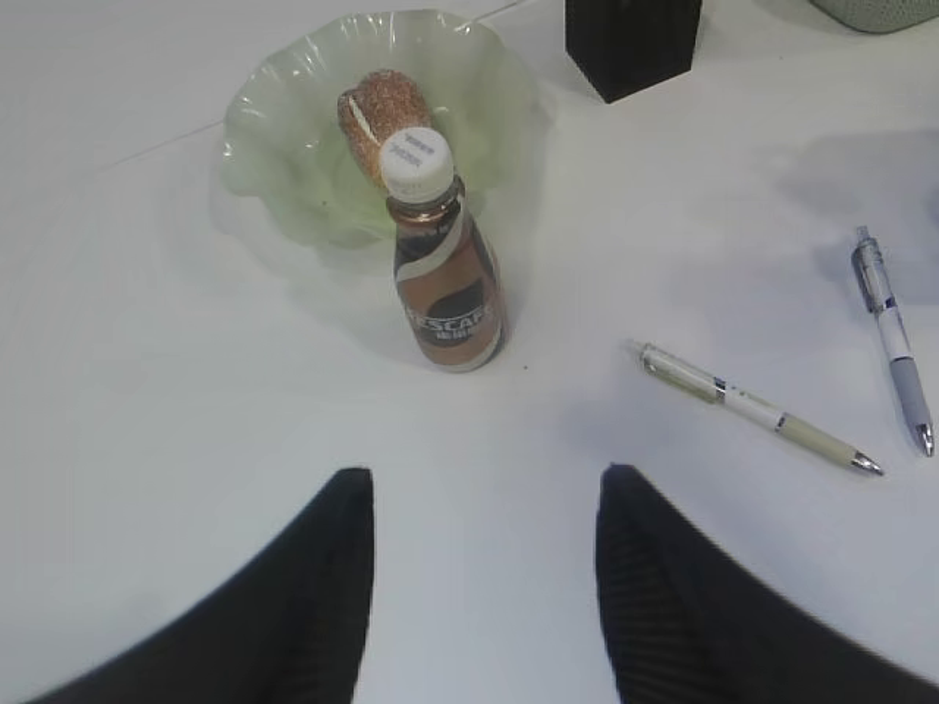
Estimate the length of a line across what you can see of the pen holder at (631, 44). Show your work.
Real size ≈ 9.6 cm
Edges: (567, 51), (693, 51)
Size in the image = 693 − 567 = 126 px
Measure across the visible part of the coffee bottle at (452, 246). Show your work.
Real size ≈ 4.7 cm
Edges: (395, 257), (485, 241)
Size in the image = √((485 − 395)² + (257 − 241)²) = 91 px
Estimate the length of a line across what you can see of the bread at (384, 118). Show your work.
Real size ≈ 6.2 cm
Edges: (352, 151), (416, 87)
Size in the image = √((416 − 352)² + (151 − 87)²) = 91 px
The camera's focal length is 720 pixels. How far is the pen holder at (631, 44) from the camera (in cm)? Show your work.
Distance from the camera = focal length × real size ÷ size in the image = 720 × 9.6 ÷ 126 = 54.9 cm
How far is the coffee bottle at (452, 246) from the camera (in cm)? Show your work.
Distance from the camera = focal length × real size ÷ size in the image = 720 × 4.7 ÷ 91 = 37.2 cm
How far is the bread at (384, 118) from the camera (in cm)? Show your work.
Distance from the camera = focal length × real size ÷ size in the image = 720 × 6.2 ÷ 91 = 49.1 cm
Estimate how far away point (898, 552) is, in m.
0.362
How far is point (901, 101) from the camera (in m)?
0.504
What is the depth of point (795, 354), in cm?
42.1
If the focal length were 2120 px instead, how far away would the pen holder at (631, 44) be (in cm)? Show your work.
Distance from the camera = focal length × real size ÷ size in the image = 2120 × 9.6 ÷ 126 = 161.5 cm
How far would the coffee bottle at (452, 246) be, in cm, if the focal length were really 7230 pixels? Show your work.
Distance from the camera = focal length × real size ÷ size in the image = 7230 × 4.7 ÷ 91 = 373.4 cm
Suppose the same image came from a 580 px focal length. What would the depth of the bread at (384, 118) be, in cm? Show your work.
Distance from the camera = focal length × real size ÷ size in the image = 580 × 6.2 ÷ 91 = 39.5 cm
